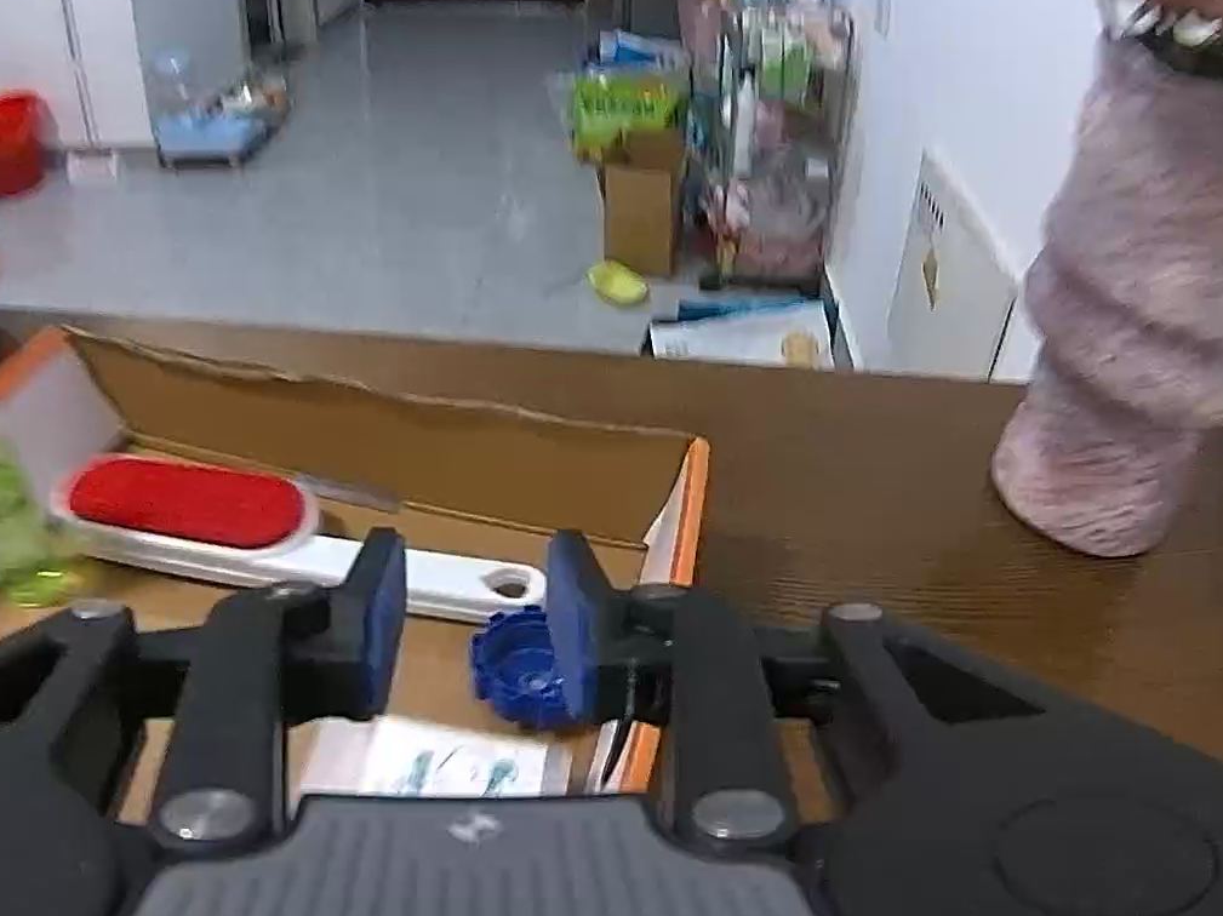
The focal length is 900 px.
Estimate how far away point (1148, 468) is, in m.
0.33
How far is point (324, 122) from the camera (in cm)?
308.8
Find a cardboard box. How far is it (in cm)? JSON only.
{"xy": [646, 171], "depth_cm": 198.6}
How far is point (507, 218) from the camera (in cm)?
241.1
